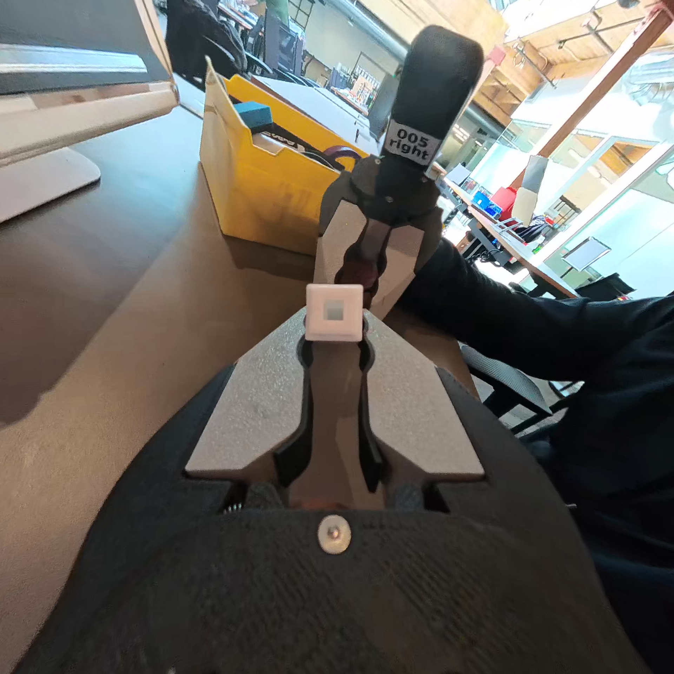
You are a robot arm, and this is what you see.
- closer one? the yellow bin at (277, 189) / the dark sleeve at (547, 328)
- Comparing the yellow bin at (277, 189) with the dark sleeve at (547, 328), the nearer to the camera is the yellow bin.
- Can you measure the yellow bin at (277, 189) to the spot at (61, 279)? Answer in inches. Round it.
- From the yellow bin at (277, 189) to the spot at (61, 279) it is 7 inches.
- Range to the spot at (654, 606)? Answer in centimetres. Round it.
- From where the picture was taken, the spot at (654, 606) is about 23 centimetres away.
